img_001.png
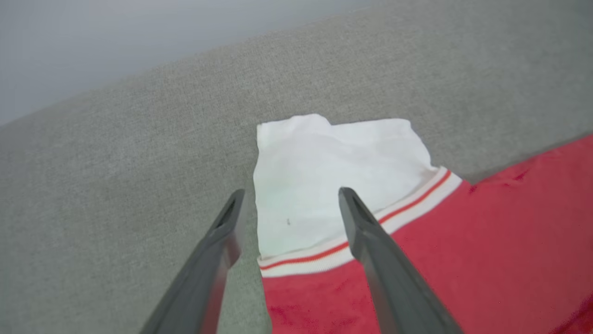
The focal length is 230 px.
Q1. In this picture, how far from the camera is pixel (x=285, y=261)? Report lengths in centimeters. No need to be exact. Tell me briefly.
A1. 19 centimeters.

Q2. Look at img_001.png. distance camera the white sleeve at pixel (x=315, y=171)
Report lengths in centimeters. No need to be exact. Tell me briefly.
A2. 20 centimeters from the camera.

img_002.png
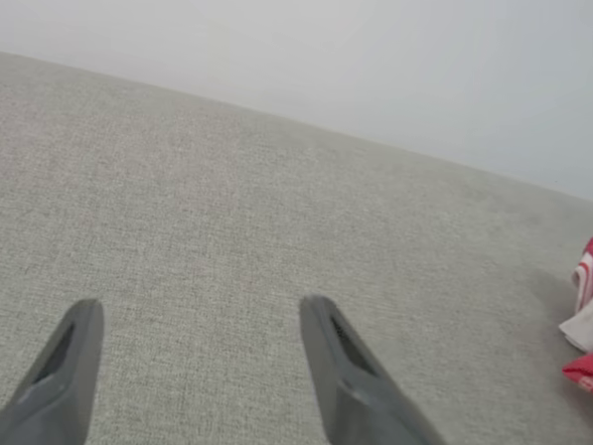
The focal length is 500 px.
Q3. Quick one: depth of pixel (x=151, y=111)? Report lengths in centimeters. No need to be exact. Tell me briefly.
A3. Somewhere near 38 centimeters.

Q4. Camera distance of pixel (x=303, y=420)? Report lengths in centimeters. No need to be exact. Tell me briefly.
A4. Depth: 20 centimeters.

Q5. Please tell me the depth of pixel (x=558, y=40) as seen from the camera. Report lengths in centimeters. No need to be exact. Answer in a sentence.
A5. I'd say 64 centimeters.

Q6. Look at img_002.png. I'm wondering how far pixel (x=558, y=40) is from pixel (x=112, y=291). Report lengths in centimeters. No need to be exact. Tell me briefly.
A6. 62 centimeters or so.

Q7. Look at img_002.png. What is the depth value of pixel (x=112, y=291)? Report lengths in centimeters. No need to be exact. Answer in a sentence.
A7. The depth is 22 centimeters.

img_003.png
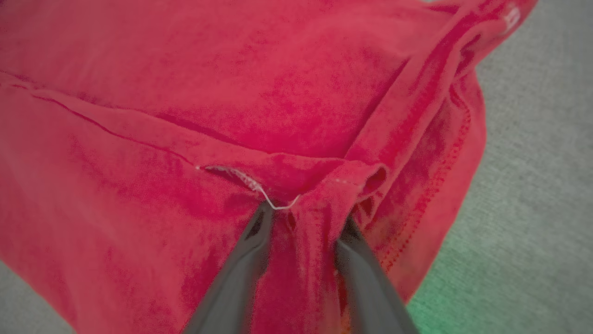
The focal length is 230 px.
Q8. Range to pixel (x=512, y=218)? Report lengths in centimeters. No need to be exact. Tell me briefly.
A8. 9 centimeters or so.

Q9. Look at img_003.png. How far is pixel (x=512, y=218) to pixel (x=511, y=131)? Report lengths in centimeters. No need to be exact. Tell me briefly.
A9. About 4 centimeters.

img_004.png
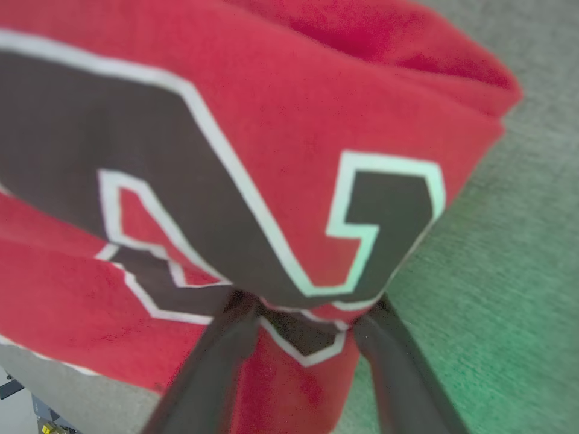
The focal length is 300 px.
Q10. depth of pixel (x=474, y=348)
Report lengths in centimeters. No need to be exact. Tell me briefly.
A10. Approximately 7 centimeters.

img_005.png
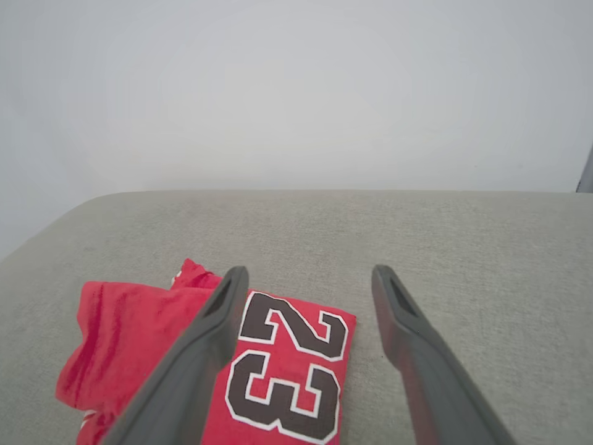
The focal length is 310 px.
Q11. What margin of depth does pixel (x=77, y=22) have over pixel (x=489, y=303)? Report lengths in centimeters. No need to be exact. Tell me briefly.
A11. Estimated 33 centimeters.

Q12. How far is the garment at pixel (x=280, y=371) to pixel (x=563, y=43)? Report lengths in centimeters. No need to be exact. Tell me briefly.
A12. roughly 53 centimeters

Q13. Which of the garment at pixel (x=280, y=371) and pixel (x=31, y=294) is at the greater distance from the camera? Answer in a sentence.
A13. Pixel (x=31, y=294), it's more distant.

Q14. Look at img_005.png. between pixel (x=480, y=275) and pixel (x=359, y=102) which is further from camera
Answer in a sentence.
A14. I think pixel (x=359, y=102).

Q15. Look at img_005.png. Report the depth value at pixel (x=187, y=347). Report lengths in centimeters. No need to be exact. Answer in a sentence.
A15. Pixel (x=187, y=347) sits about 8 centimeters away.

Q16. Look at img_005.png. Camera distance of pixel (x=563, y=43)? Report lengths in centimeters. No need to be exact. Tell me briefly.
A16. Roughly 38 centimeters.

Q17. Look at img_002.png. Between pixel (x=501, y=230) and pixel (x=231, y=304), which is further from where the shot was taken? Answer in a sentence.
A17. Pixel (x=501, y=230) is deeper.

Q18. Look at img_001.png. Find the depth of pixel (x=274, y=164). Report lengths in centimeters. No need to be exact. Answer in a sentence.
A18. Pixel (x=274, y=164) sits about 21 centimeters away.

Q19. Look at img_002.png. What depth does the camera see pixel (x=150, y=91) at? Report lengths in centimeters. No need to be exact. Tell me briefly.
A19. 42 centimeters.

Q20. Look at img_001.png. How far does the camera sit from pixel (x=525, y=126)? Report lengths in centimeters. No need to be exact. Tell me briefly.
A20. Maybe 21 centimeters.

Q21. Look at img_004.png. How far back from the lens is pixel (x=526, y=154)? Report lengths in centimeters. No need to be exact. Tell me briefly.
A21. Around 6 centimeters.

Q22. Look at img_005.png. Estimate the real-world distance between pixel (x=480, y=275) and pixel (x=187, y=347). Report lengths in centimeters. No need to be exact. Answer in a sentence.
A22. The distance is about 28 centimeters.

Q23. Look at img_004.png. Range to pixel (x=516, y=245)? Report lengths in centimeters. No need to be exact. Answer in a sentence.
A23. That's 7 centimeters.

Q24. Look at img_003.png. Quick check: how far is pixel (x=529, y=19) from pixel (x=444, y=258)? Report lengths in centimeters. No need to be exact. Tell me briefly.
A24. About 13 centimeters apart.

